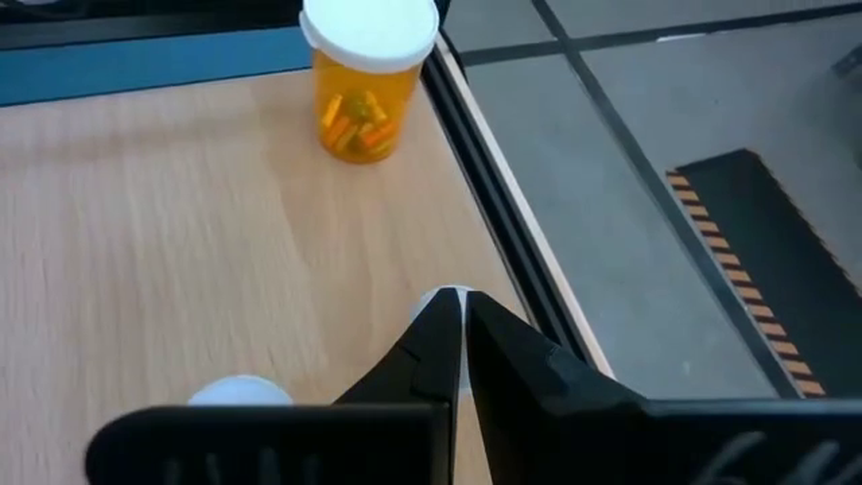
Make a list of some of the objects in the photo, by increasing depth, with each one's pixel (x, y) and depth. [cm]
- orange pill bottle: [368, 55], 13.6 cm
- white round lid: [373, 37], 13.9 cm
- black floor mat: [798, 294], 143.5 cm

